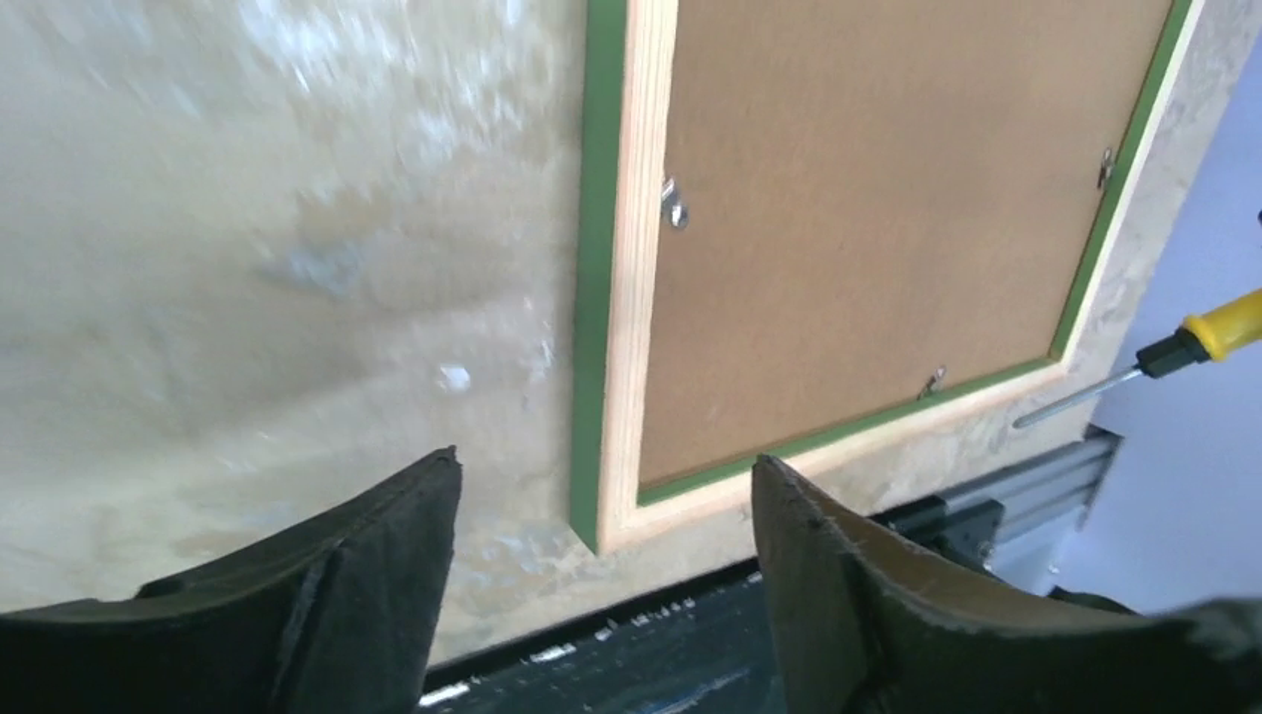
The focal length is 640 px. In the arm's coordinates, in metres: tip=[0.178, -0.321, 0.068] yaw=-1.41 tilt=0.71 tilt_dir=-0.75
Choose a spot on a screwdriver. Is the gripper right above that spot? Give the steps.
Screwdriver: pixel (1221, 330)
Where the gripper would land: (502, 375)
Offset right in the image: about 0.213 m
Offset up in the image: about 0.006 m
Image right, in the arm's axes = (cos(yaw), sin(yaw)) = (cos(-1.41), sin(-1.41)) = (0.160, -0.987)
Image up, in the arm's axes = (-sin(yaw), cos(yaw)) = (0.987, 0.160)
Move = offset right * image right + offset up * image up = 0.213 * (0.160, -0.987) + 0.006 * (0.987, 0.160) = (0.040, -0.209) m
New position = tip + move = (0.178, -0.321) + (0.040, -0.209) = (0.218, -0.530) m
Distance to move = sqrt(0.040^2 + (-0.209)^2) = 0.213 m
Lined up (within 0.02 m)? 0.213 >= 0.02, so no
